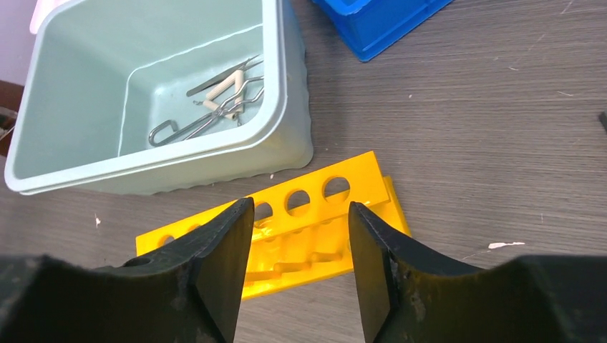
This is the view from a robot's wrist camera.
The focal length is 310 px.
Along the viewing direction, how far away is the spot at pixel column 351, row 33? 31.2 cm.
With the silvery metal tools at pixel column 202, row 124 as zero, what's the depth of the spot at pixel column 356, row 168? -18.0 cm.
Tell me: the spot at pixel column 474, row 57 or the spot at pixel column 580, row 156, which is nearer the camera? The spot at pixel column 580, row 156.
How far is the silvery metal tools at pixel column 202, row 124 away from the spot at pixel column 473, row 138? 31.7 cm.
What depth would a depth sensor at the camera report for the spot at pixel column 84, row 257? 42.8 cm.
